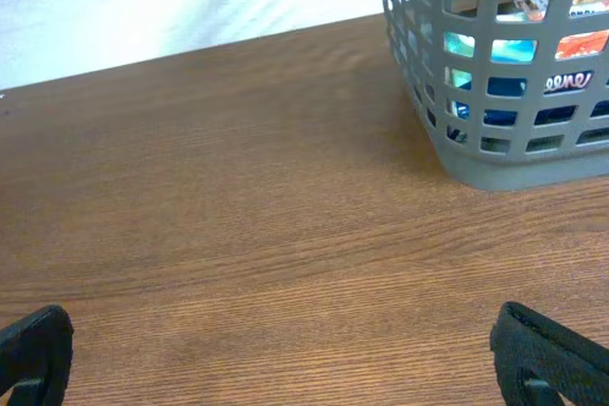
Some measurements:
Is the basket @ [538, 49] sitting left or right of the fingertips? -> right
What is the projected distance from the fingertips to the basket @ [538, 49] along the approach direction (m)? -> 0.144m
